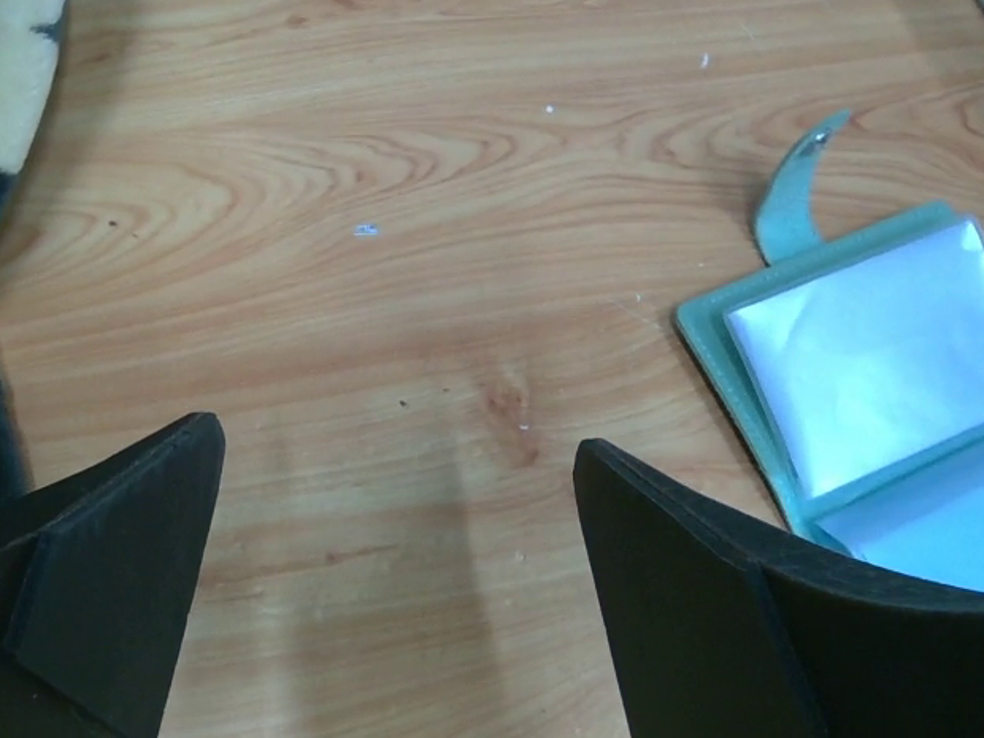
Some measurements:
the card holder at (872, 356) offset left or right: Right 14.2 centimeters.
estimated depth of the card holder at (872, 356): 20.0 centimeters.
